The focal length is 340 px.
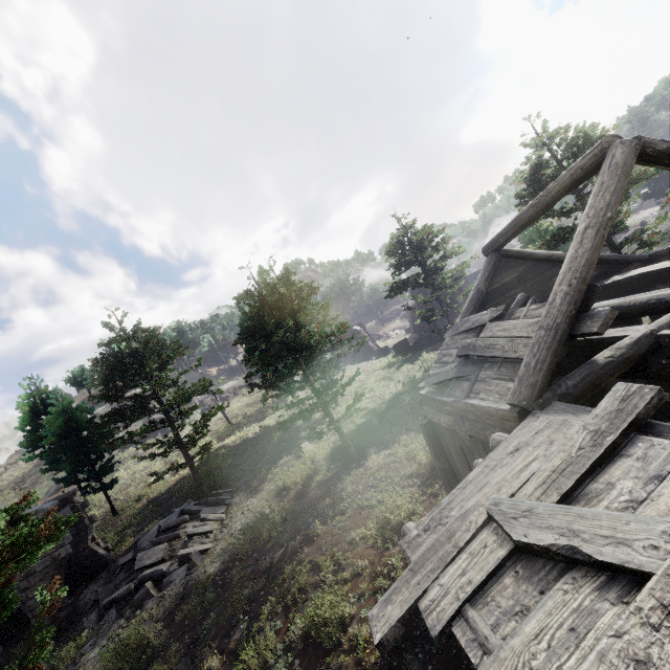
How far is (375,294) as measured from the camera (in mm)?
64375

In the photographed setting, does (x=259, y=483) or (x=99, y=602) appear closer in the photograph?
(x=99, y=602)

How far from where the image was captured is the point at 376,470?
13.4 meters

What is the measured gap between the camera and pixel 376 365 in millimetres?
31891

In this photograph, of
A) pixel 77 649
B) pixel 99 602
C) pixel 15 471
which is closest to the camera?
pixel 77 649

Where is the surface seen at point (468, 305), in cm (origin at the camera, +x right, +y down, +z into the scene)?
(407, -91, 1021)

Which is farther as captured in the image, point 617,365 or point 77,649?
point 77,649

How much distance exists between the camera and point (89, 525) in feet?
55.5

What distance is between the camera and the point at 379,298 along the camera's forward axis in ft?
210

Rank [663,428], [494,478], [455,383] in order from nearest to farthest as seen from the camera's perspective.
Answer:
[663,428] < [494,478] < [455,383]

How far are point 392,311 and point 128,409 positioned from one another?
57.0 m

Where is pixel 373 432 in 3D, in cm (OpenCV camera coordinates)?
(199, 511, 1748)

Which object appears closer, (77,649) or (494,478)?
(494,478)

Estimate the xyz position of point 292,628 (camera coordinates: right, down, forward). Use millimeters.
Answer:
(-1030, 7136, 8141)

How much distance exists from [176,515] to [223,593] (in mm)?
6745

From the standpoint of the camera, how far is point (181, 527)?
15.4 m

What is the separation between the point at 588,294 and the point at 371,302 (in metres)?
59.4

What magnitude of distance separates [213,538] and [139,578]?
2.84 m

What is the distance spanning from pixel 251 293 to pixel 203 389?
23.9ft

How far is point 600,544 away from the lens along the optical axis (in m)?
2.58

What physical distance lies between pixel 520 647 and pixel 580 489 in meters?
1.53

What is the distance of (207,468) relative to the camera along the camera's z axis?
76.4 ft

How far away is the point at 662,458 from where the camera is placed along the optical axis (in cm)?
296
